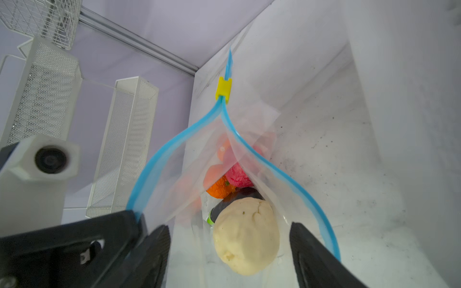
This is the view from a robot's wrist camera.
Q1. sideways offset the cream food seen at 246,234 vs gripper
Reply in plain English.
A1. With respect to the gripper tips, the lateral displacement of the cream food seen at 246,234 is 20 millimetres to the right.

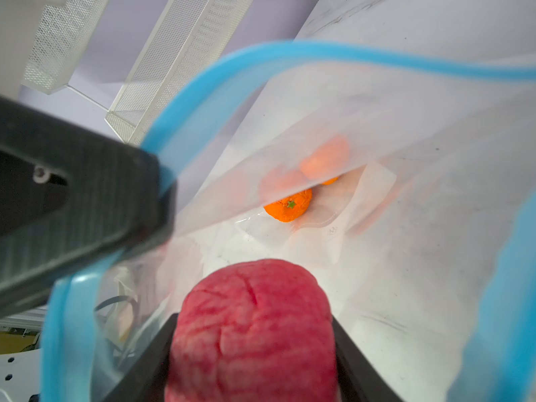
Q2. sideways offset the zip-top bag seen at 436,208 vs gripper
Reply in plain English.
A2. With respect to the gripper tips, the lateral displacement of the zip-top bag seen at 436,208 is 155 millimetres to the right.

